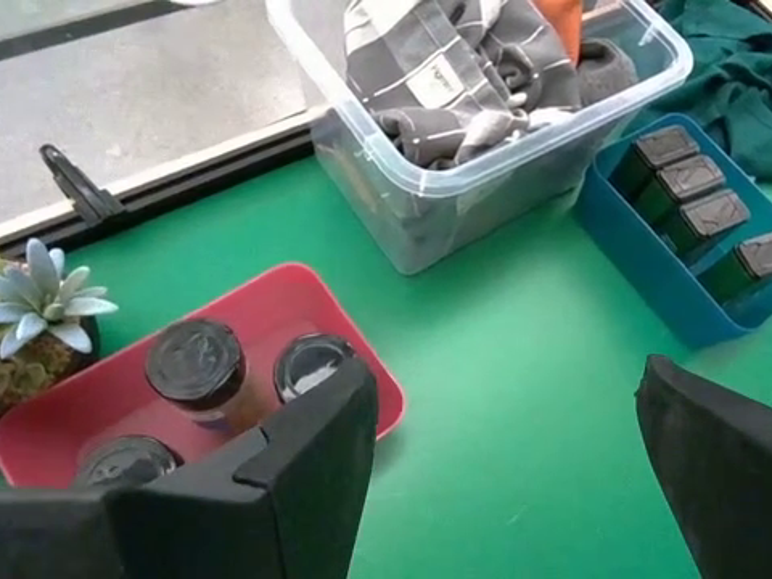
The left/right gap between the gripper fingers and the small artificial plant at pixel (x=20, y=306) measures 23.7 cm left.
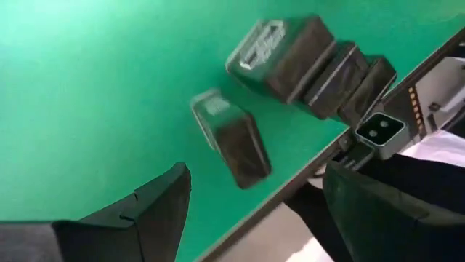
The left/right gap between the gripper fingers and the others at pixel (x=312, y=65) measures 4.3 cm right.
